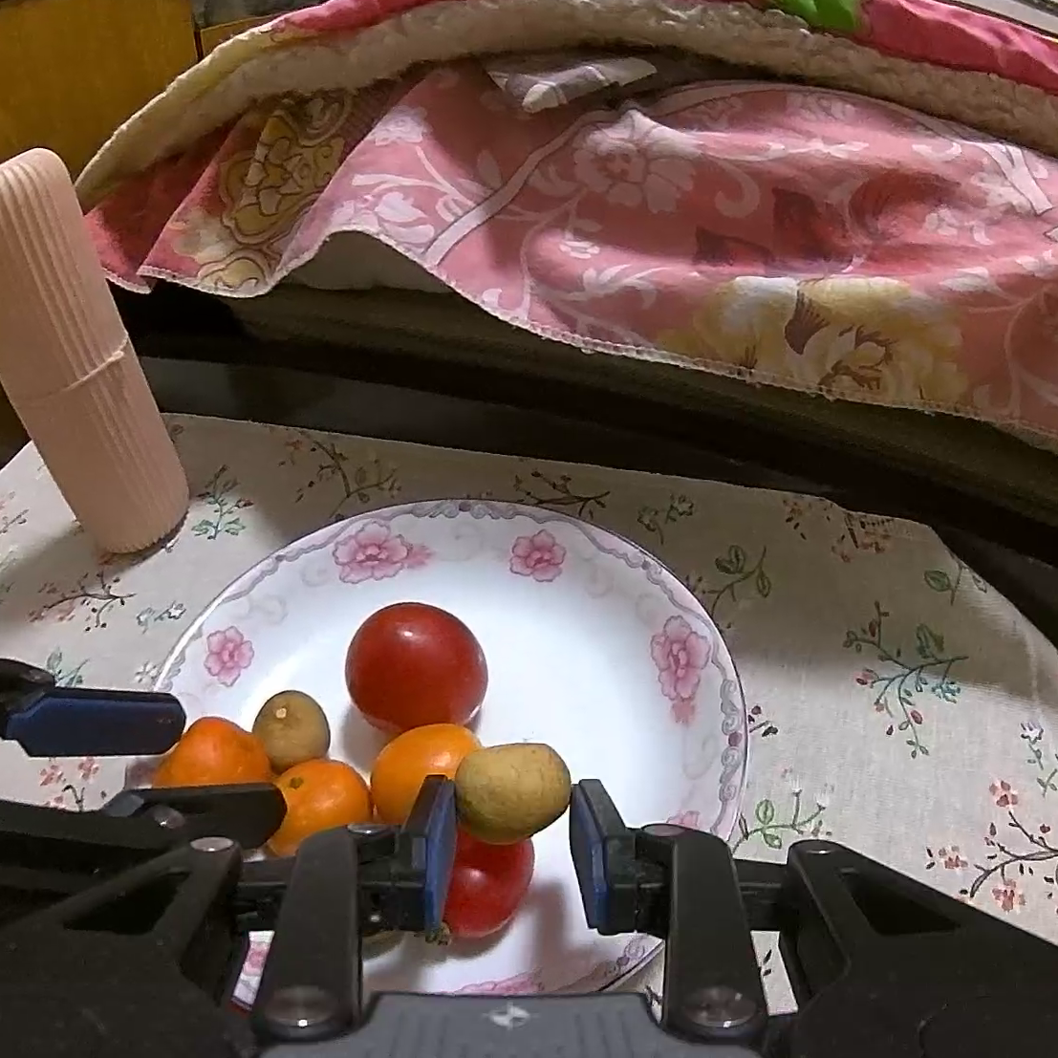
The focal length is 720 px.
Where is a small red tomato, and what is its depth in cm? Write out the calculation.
Location: (414, 667)
Opposite edges: (345, 674), (483, 657)
Size in the image = √((483 - 345)² + (674 - 657)²) = 139 px
True size ≈ 4.1 cm
Depth = focal length · true size / size in the image = 720 · 4.1 / 139 = 21.2 cm
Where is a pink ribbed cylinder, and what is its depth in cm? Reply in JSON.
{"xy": [21, 257], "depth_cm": 18.5}
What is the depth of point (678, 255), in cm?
19.7
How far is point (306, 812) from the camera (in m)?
0.18
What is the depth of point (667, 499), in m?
0.25
